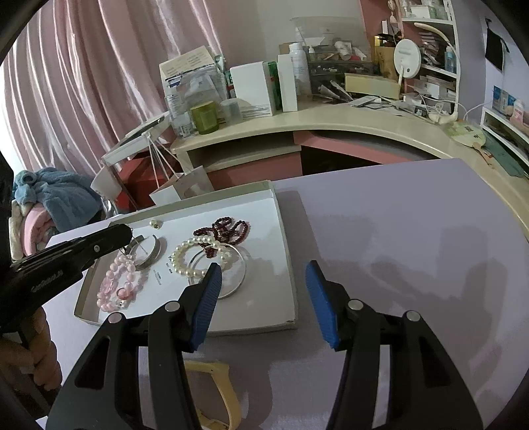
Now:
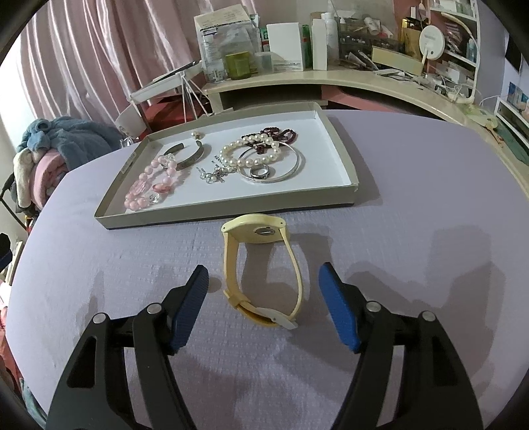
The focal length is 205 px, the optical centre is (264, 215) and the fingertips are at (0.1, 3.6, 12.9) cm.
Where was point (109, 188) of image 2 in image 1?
[83, 283]
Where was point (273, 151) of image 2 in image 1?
[220, 258]
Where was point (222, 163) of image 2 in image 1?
[174, 269]
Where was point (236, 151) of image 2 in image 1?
[188, 251]
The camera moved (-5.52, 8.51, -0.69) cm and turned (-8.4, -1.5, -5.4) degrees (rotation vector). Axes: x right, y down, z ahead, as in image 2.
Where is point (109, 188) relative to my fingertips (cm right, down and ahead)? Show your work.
Same point in image 1: (83, 283)
Lens distortion: too large to triangulate
Depth ≈ 22.0 cm
Right of the camera ≈ -21.2 cm
Down from the camera ≈ -3.7 cm
Offset = (right, down, depth) - fingertips = (-21.2, -3.7, 22.0) - (0.1, 3.6, 12.9) = (-21.3, -7.3, 9.1) cm
Between the fingers? no
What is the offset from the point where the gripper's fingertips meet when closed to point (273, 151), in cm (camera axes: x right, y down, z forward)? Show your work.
Same point in image 1: (220, 258)
Lens distortion: small
Without the rotation = (220, 258) rotated by (8.4, 1.5, 5.4) degrees = (224, 223)
Shift in y = 223 - 151 = 72 px
Pixels from centre = 223 - 215 = 8 px
Depth = (focal length × move down - pixels from centre × move ahead) / shift = (205 × 8.51 - 8 × (-0.69)) / 72 = (1744.55 - (-5.52)) / 72 = 1750.07 / 72 = 24.3 cm
Right of the camera ≈ 1.2 cm
Down from the camera ≈ -7.9 cm
Offset = (right, down, depth) - fingertips = (1.2, -7.9, 24.3) - (0.1, 3.6, 12.9) = (1.1, -11.5, 11.4) cm
Between the fingers? no
